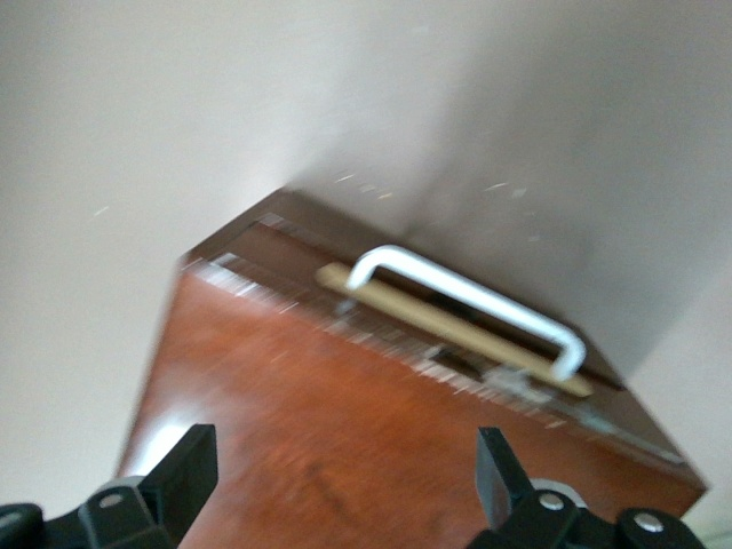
1. which is nearer, pixel (364, 307) or pixel (458, 121)
Answer in a sentence.
Pixel (364, 307) is closer.
2. Please determine whether the handle at (474, 294) is closer to the camera than pixel (253, 106).
Yes.
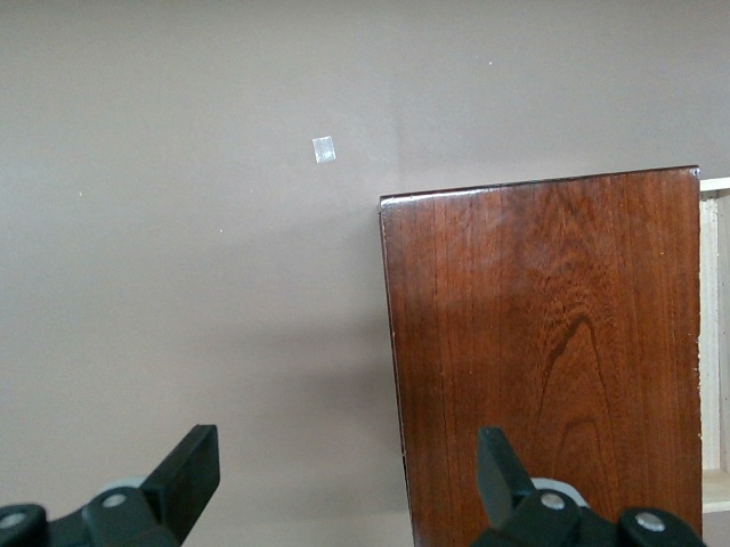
3. which is nearer, the box at (548, 352) or pixel (607, 165)
Answer in a sentence.
The box at (548, 352) is closer.
4. Please determine whether pixel (55, 264) is closer to the camera than pixel (586, 407).
No.
